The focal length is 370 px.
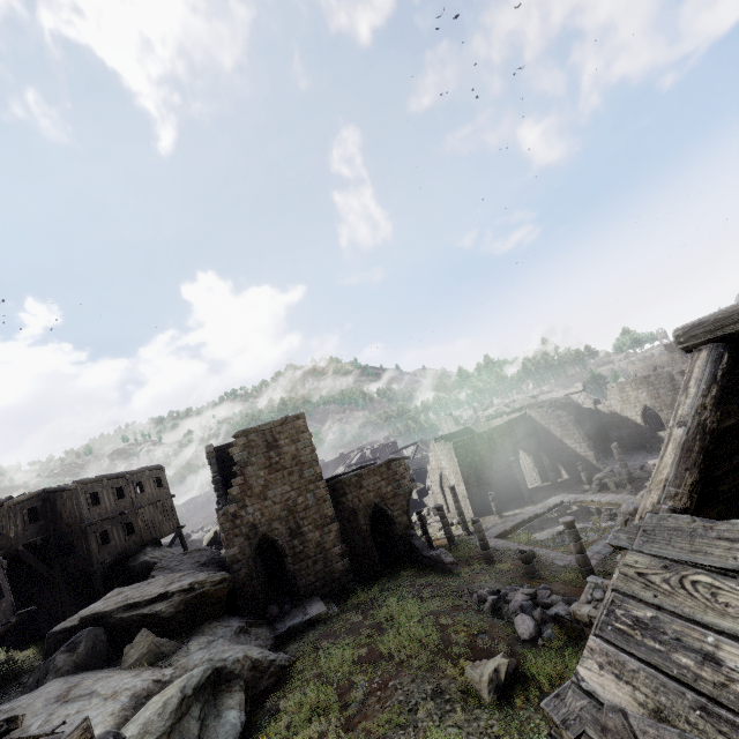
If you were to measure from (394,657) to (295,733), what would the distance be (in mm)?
3636

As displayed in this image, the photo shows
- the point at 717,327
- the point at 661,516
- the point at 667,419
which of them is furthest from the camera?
the point at 667,419

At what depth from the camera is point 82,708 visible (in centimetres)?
1135

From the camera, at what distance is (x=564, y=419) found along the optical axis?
1350 inches

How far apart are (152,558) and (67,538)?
5330 mm

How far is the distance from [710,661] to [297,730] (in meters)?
11.8

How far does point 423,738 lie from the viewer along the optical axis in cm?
860

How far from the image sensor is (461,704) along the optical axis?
9.84 m

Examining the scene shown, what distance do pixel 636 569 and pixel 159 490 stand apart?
1431 inches

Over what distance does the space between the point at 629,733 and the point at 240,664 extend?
48.7 ft

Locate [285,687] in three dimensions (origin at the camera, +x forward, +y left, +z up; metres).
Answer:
(12.77, 2.89, -11.00)

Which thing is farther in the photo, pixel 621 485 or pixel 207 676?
pixel 621 485

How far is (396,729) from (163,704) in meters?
6.52

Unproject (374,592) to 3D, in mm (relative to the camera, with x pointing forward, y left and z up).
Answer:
(19297, -271, -11669)

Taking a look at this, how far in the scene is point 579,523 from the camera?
25172 millimetres

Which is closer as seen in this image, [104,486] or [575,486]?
[104,486]

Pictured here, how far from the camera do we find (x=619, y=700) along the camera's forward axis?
2.99m

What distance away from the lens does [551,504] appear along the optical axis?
1144 inches

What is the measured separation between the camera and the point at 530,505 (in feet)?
103

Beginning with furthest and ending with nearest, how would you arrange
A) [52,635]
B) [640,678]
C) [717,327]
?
1. [52,635]
2. [717,327]
3. [640,678]

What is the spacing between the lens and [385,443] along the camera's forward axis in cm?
6744

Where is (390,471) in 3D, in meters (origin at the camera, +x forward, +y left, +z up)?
(24.33, -1.41, -6.73)
